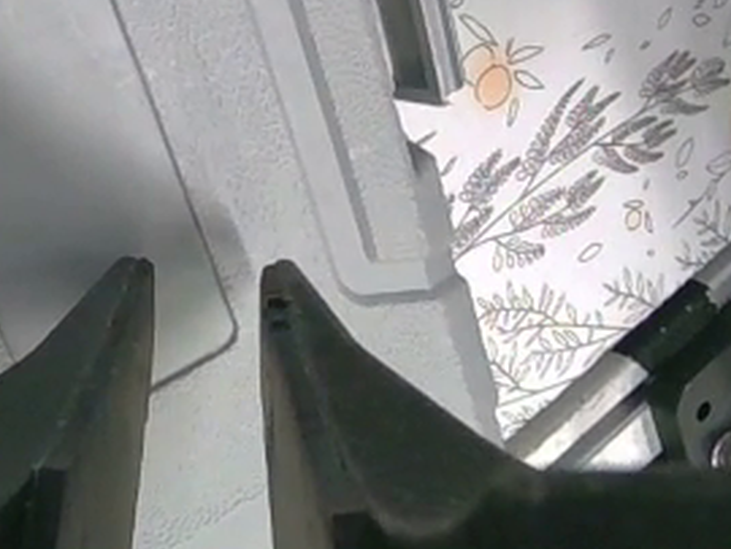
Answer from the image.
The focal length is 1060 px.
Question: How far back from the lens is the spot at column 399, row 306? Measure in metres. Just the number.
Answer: 0.180

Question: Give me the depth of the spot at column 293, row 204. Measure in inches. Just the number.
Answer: 6.2

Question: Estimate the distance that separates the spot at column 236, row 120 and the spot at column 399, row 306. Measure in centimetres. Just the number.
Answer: 4.8

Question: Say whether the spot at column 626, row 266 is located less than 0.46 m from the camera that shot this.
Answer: yes

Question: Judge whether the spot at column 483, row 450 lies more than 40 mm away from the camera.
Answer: yes

